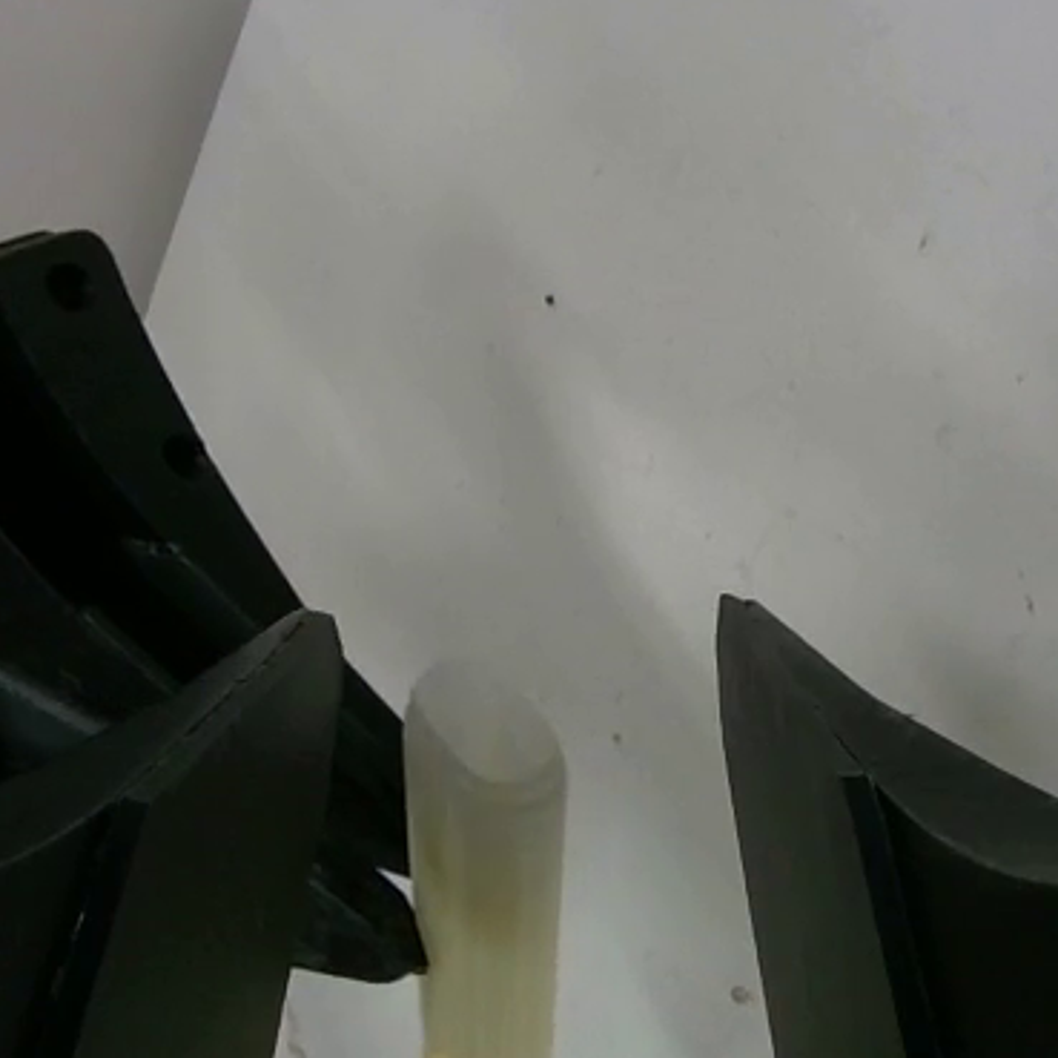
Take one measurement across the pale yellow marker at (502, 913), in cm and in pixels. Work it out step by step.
Actual span ≈ 1.9 cm
Edges: (417, 913), (557, 913)
Span in pixels = 557 − 417 = 140 px
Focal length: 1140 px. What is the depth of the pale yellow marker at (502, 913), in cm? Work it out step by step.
Depth = focal length × actual span ÷ span in pixels = 1140 × 1.9 ÷ 140 = 15.5 cm
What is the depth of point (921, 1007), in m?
0.063
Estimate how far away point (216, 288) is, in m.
0.581
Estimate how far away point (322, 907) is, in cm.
15.0
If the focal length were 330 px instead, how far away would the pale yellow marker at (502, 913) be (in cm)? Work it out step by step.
Depth = focal length × actual span ÷ span in pixels = 330 × 1.9 ÷ 140 = 4.5 cm
